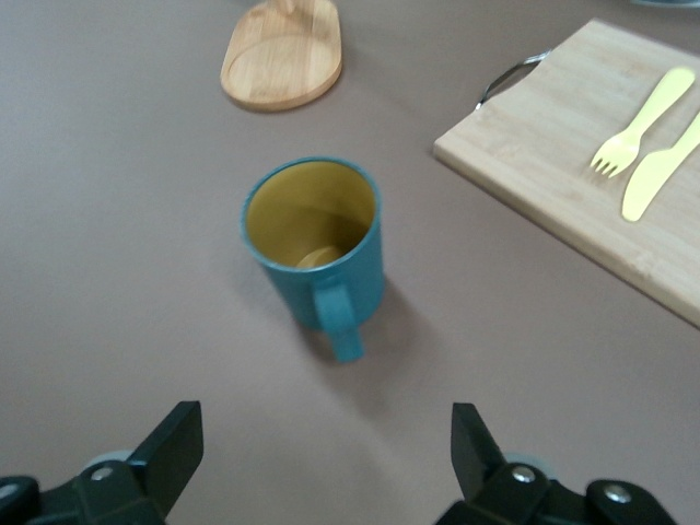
the point at 491,486 depth estimate: 10 cm
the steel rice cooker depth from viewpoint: not in view
the cup depth: 33 cm
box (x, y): not in the image
shallower of the point at 200,291 and the point at 583,26: the point at 200,291
